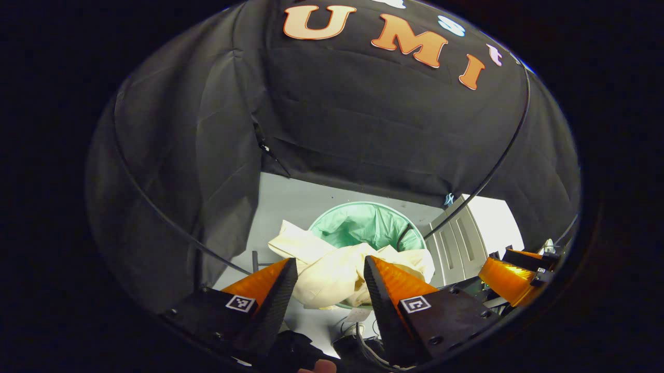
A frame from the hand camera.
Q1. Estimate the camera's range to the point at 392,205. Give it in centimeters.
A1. 135.3 centimeters

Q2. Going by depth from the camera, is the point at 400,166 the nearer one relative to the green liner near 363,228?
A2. no

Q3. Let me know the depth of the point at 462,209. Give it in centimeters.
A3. 56.3 centimeters

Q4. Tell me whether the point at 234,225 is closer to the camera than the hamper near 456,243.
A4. no

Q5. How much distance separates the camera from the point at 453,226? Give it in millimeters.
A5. 596 millimeters

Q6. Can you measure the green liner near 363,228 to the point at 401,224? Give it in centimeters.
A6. 17.9 centimeters

